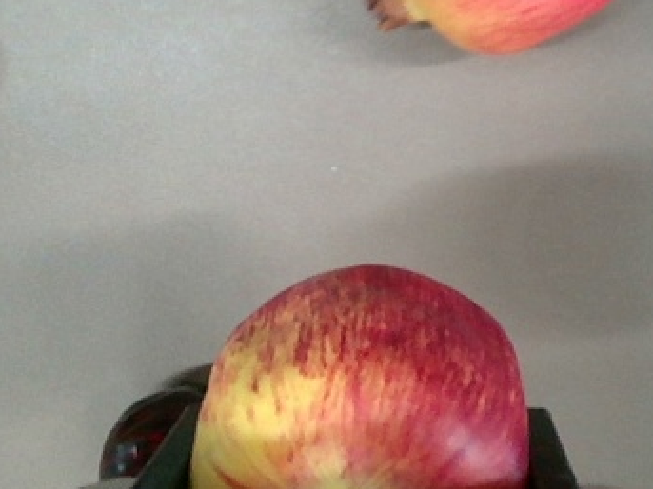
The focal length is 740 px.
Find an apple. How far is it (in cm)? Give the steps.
Location: (362, 448)
Edge pixels: (195, 449), (526, 449)
Size in pixels = 526 − 195 = 331 px
Real size ≈ 5.8 cm
Distance from the camera = focal length × real size / size in pixels = 740 × 5.8 / 331 = 13.0 cm
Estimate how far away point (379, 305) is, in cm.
13.7
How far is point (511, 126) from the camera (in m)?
0.28
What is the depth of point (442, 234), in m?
0.29
